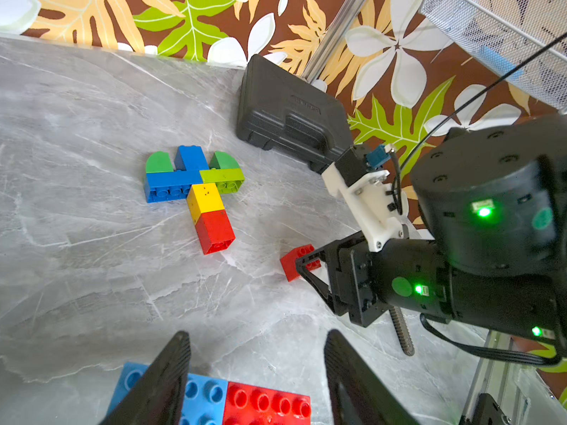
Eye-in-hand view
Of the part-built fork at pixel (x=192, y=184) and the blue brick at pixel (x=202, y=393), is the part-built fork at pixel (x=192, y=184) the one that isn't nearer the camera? yes
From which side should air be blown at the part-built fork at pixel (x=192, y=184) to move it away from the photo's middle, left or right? right
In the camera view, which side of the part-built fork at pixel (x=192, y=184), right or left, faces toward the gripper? right
